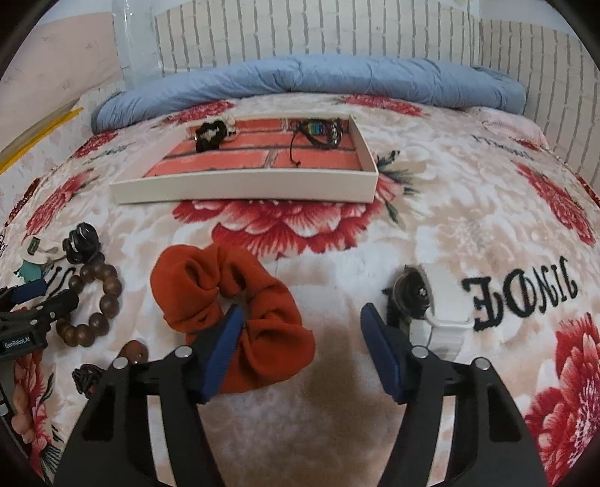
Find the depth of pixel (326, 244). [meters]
0.189 m

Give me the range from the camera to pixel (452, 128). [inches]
17.4 in

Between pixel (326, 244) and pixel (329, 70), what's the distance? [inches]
29.0 in

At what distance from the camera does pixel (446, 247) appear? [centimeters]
18.1 cm

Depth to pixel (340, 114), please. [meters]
0.361 m

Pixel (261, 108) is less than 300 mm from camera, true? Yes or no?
no

